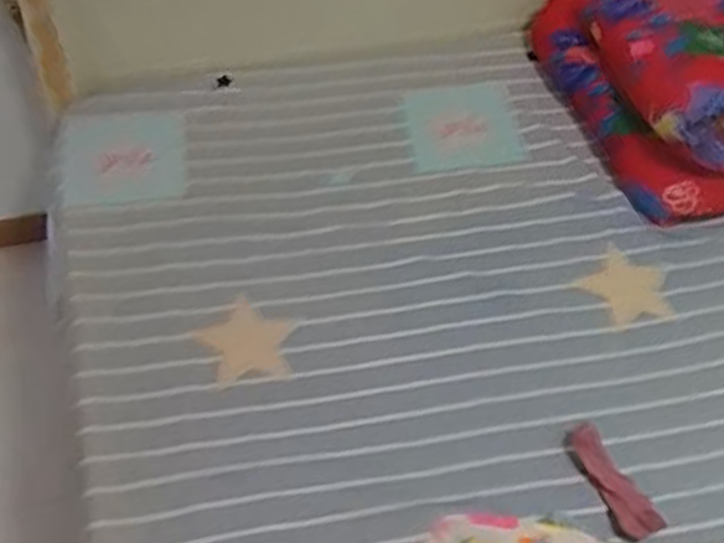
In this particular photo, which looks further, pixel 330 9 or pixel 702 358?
pixel 330 9

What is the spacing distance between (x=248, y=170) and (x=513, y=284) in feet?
1.68

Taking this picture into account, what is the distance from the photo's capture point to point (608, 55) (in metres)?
1.60

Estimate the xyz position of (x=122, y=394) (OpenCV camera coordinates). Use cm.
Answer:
(-33.7, 17.3, 123.5)

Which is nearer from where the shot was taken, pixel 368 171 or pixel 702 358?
pixel 702 358

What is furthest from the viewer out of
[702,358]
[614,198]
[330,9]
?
[330,9]

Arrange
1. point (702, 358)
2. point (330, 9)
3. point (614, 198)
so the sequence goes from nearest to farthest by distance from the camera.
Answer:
point (702, 358), point (614, 198), point (330, 9)

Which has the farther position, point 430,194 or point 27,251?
point 27,251

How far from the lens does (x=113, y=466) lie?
1162 mm

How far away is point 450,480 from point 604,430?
237 millimetres

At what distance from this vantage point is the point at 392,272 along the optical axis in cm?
143.2

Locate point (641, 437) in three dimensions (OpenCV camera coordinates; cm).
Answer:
(39.1, 23.2, 125.0)

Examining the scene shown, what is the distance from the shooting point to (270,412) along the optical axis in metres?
1.24

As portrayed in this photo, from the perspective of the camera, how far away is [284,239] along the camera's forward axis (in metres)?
1.44

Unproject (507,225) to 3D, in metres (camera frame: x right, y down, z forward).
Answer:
(0.249, -0.080, 1.514)

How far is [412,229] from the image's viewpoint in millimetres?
1488

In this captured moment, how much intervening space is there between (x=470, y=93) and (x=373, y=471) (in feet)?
2.72

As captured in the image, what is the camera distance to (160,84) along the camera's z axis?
66.66 inches

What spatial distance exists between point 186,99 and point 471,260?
62.7 centimetres

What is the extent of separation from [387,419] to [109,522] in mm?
393

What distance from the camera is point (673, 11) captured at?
154.3cm

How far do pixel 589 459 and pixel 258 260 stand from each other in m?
0.58

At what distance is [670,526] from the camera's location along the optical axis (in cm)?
115.1
